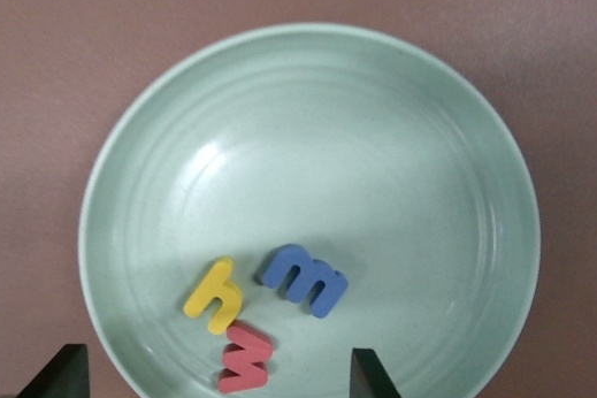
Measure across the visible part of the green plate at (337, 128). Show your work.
Physical span ≈ 19.7 cm
Edges: (95, 331), (519, 149)
Span in the image = √((519 - 95)² + (331 - 149)²) = 461 px
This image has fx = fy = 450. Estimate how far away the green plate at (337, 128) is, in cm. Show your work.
Depth = focal length · physical span / span in the image = 450 · 19.7 / 461 = 19.2 cm
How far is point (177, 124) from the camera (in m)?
0.199
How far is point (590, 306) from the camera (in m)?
0.220
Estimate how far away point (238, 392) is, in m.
0.226
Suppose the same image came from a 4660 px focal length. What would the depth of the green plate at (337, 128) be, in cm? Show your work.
Depth = focal length · physical span / span in the image = 4660 · 19.7 / 461 = 199.1 cm
